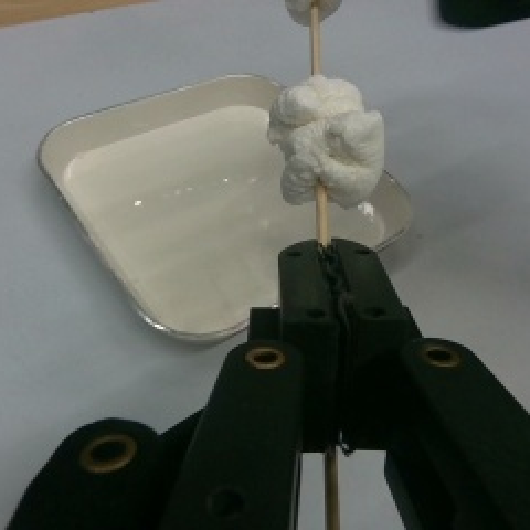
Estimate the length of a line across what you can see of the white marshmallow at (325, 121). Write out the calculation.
True size ~ 2.3 cm
Endpoints: (325, 78), (325, 186)
Apparent size = 186 - 78 = 108 px
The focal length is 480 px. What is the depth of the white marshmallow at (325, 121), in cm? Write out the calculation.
Depth = focal length * true size / apparent size = 480 * 2.3 / 108 = 10.2 cm
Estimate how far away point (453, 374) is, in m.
0.068
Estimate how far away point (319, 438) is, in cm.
8.1
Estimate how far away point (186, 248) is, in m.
0.232
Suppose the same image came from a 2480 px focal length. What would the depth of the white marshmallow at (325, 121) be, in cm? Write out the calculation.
Depth = focal length * true size / apparent size = 2480 * 2.3 / 108 = 52.8 cm
